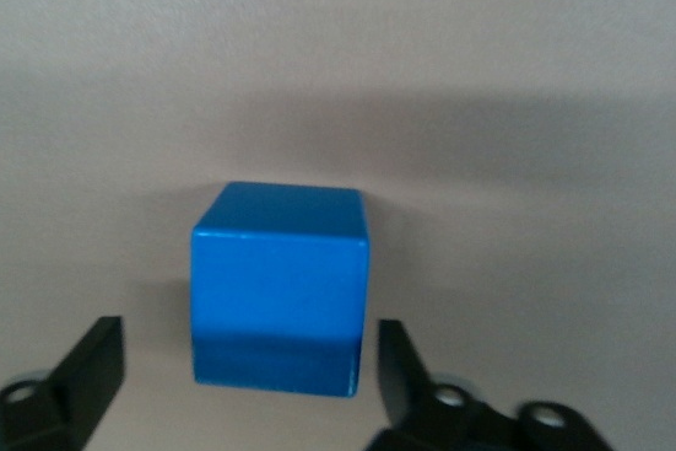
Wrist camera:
> Hey, how wide's the blue block at (279, 251)?
A: 4.8 cm
B: 25.7 cm
C: 14.7 cm
D: 8.4 cm
A
> Depth estimate for the blue block at (279, 251), please.
A: 12.8 cm
B: 46.5 cm
C: 24.4 cm
D: 88.4 cm
A
